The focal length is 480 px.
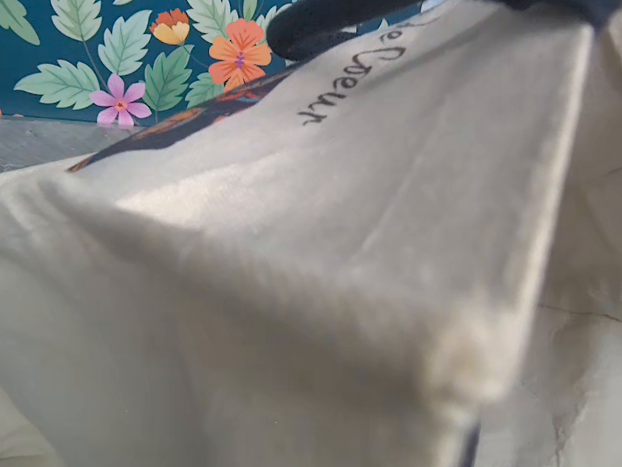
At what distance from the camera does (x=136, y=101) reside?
49.9 centimetres

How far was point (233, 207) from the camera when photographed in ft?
0.206

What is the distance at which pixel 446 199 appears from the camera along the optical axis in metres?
0.053

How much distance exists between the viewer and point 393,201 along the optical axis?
0.182 ft

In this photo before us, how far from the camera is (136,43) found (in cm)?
46.4

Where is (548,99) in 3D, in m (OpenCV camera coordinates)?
(0.028, -0.015, 0.057)

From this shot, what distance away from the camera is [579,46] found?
0.200 ft

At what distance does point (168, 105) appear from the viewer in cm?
51.4

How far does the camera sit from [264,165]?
0.071m
